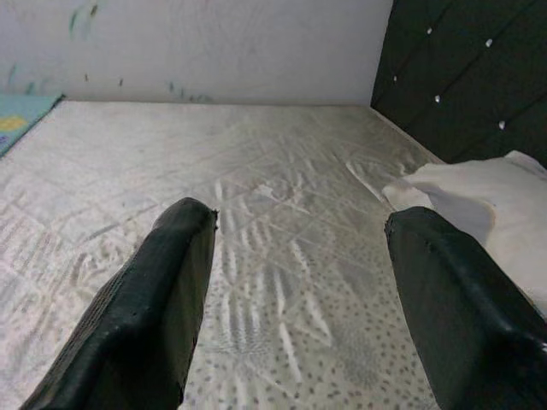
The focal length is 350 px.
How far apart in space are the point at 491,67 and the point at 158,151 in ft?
3.012

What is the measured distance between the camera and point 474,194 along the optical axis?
2.144ft

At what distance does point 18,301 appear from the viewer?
53.3 centimetres

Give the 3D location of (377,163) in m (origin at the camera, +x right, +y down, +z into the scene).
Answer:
(0.311, -0.117, 1.044)

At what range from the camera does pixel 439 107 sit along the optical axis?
42.92 inches

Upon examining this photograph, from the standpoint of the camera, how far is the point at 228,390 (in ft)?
1.453

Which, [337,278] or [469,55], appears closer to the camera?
[337,278]

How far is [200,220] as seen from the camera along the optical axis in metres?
0.087

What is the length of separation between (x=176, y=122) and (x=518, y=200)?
3.250ft

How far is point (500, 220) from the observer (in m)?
0.589

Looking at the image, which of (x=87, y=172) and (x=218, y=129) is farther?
(x=218, y=129)

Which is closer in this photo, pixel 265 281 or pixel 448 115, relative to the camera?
pixel 265 281

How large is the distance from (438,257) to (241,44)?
1.384 meters

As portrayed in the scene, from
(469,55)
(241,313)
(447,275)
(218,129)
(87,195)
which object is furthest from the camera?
(218,129)

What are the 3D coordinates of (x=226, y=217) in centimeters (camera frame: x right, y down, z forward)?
(-10.0, 3.2, 75.4)

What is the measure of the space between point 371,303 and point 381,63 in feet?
3.655

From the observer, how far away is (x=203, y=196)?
81.2 cm

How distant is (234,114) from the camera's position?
1288 millimetres

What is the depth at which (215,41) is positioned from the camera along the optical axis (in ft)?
4.235

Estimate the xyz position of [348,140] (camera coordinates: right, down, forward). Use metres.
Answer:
(0.251, -0.208, 1.170)

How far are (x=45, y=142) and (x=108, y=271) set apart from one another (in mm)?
605

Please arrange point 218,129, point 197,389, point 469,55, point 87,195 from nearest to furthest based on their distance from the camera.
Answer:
point 197,389 → point 87,195 → point 469,55 → point 218,129

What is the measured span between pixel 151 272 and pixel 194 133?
1100 mm
